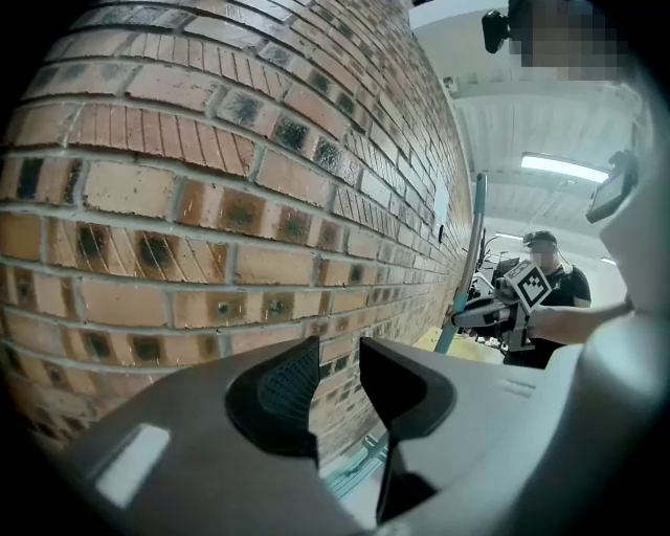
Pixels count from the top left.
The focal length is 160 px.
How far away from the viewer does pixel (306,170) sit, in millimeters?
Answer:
204 mm
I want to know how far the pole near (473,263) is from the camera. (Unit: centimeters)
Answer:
25.0 cm
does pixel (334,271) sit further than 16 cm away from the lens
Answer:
Yes
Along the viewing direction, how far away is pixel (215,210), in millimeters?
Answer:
143 mm
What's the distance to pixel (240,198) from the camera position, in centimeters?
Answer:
15.8 cm
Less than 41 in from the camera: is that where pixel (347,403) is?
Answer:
Yes
